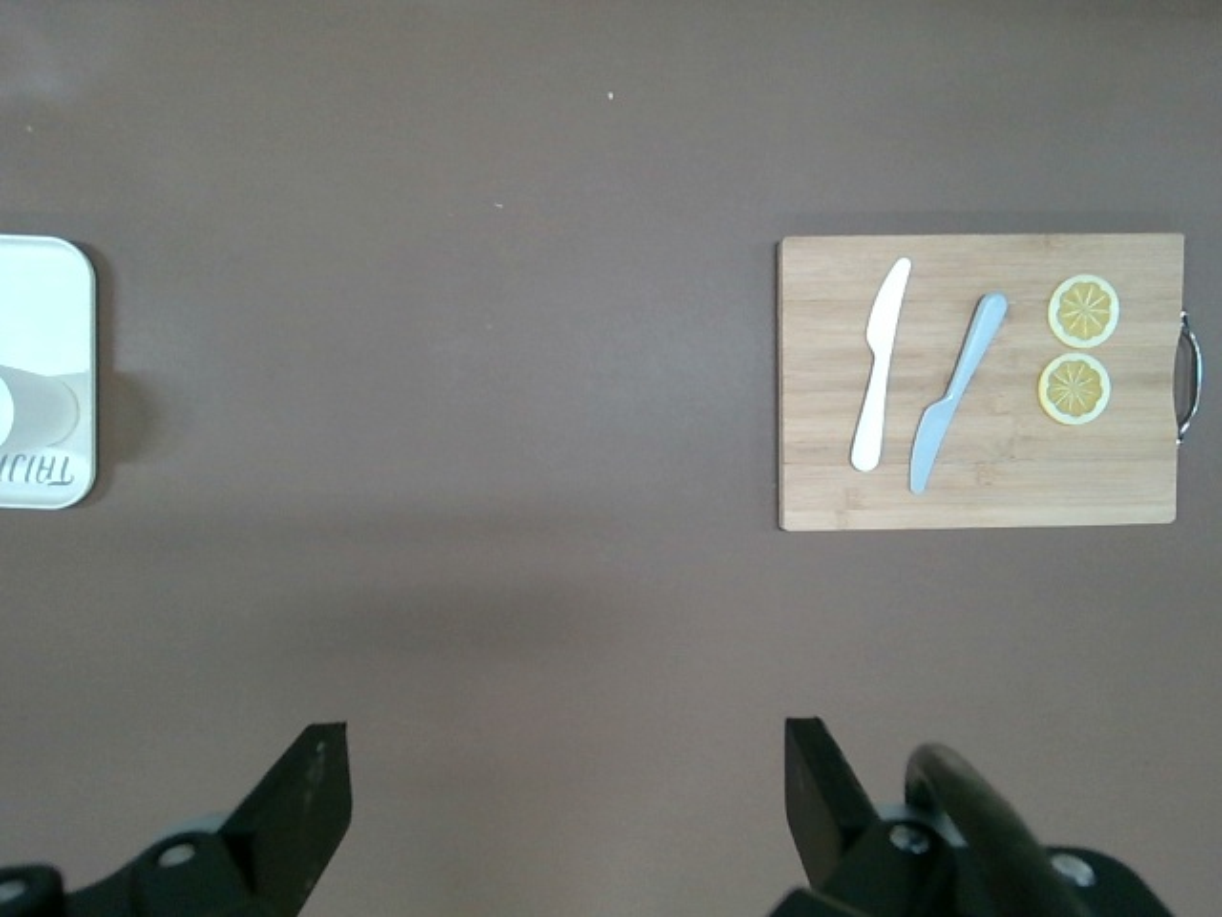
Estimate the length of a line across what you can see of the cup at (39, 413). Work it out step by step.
Real size ≈ 5.9 cm
Edge pixels: (39, 375), (39, 447)
Size in the image = 447 − 375 = 72 px
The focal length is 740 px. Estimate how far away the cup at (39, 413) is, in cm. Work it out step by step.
Depth = focal length × real size / size in the image = 740 × 5.9 / 72 = 60.6 cm
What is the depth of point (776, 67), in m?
0.597
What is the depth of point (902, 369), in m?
0.602
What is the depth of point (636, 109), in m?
0.598
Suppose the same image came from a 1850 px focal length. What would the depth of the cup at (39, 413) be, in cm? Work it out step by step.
Depth = focal length × real size / size in the image = 1850 × 5.9 / 72 = 151.6 cm
